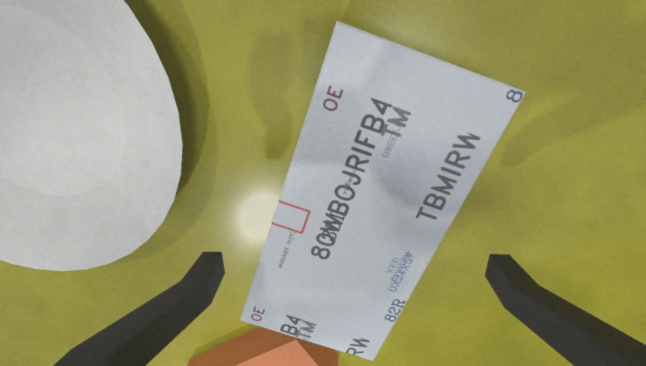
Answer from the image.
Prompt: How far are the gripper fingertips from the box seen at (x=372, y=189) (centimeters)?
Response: It measures 3.0 centimeters.

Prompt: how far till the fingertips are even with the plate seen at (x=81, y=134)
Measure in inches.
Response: Approx. 2.1 inches.

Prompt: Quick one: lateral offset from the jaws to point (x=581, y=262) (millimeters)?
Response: Maybe 125 millimeters to the right.

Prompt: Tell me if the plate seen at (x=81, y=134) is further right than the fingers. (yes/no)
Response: No

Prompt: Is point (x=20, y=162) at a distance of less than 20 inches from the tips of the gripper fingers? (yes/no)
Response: Yes

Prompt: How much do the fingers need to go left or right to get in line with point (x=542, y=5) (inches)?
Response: Probably 3.0 inches to the right.

